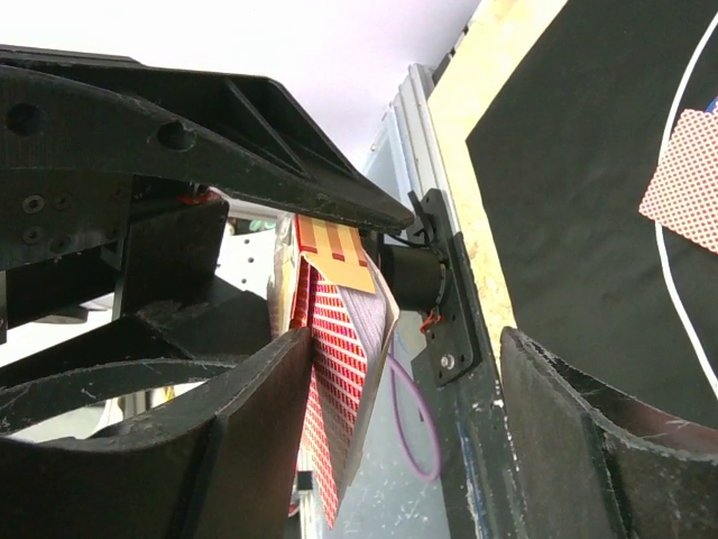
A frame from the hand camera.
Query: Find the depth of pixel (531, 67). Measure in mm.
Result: about 397 mm
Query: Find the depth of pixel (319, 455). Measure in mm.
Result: about 138 mm
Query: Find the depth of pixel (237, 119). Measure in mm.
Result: about 175 mm
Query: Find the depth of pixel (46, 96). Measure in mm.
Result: about 119 mm
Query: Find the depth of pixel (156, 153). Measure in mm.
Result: about 139 mm
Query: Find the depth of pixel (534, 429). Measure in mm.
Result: about 99 mm
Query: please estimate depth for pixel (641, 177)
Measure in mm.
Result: about 283 mm
